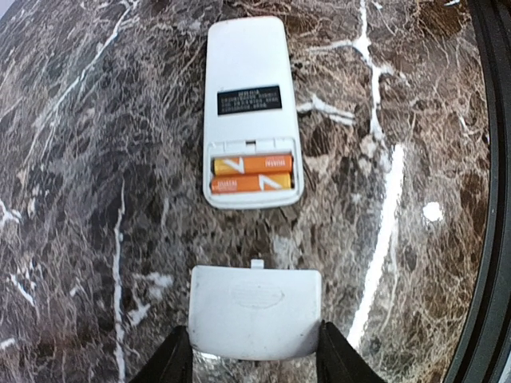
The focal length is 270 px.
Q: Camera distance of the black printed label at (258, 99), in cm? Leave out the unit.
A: 15
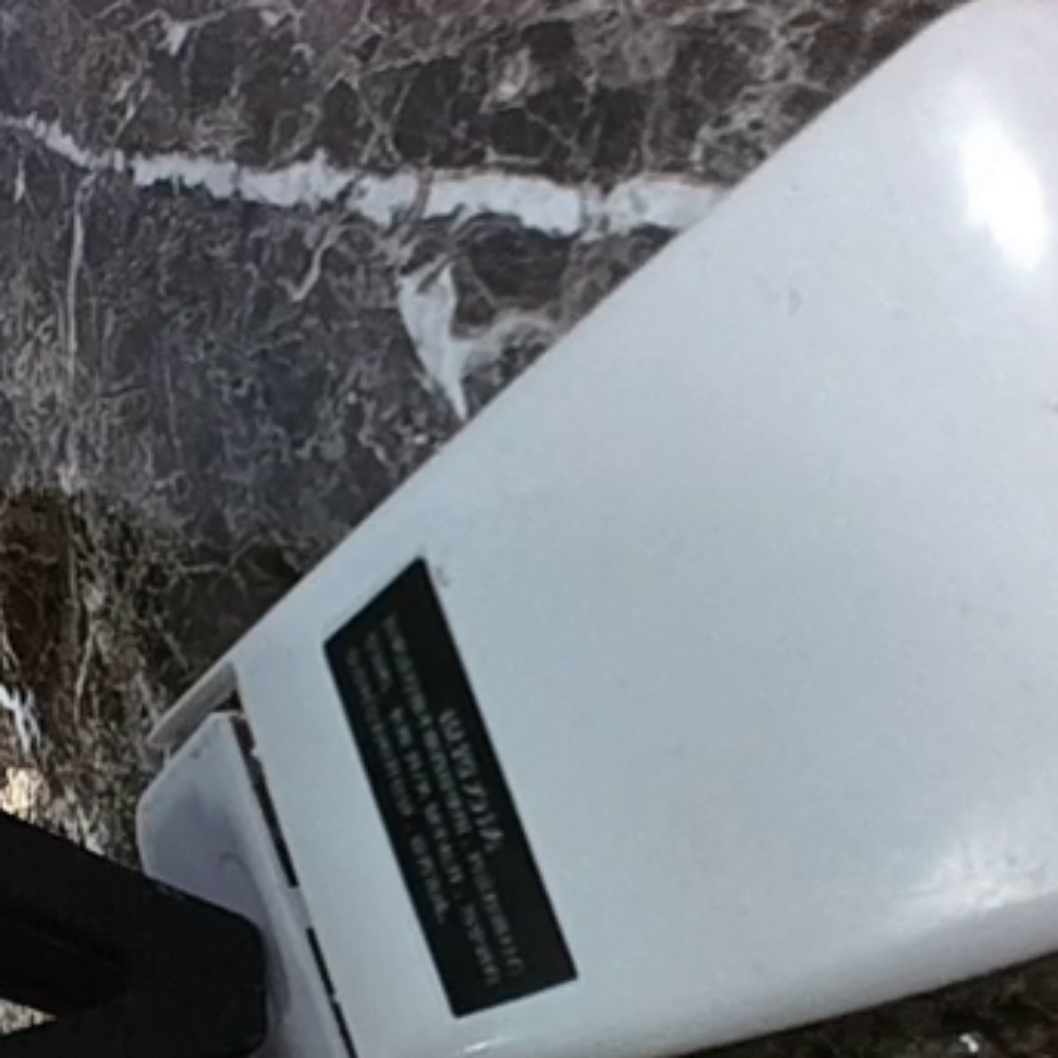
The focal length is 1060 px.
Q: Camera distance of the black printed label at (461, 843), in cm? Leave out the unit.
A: 9
